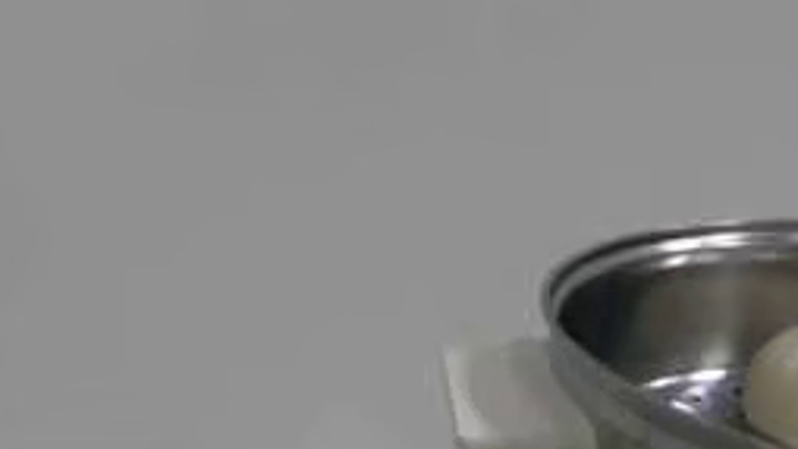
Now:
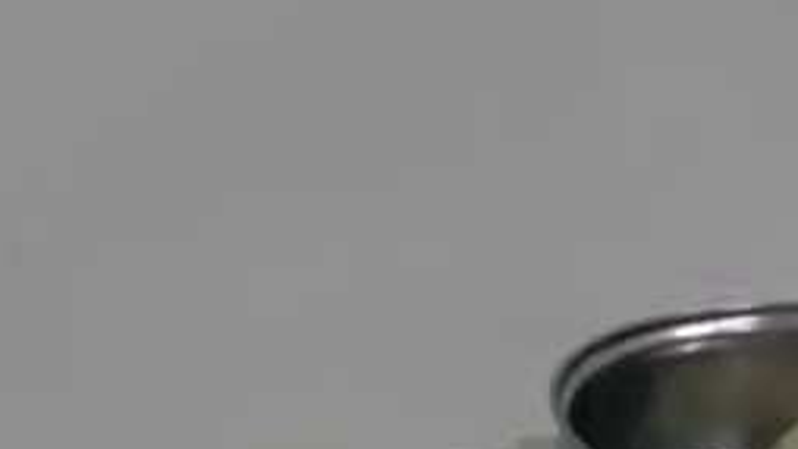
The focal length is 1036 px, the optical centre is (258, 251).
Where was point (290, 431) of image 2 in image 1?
[293, 344]
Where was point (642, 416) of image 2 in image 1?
[631, 323]
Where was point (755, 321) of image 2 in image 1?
[741, 237]
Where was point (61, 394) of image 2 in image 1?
[72, 305]
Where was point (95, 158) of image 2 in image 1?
[107, 75]
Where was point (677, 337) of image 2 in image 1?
[666, 251]
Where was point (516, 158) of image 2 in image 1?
[519, 80]
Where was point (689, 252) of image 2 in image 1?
[685, 176]
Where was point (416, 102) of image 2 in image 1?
[422, 23]
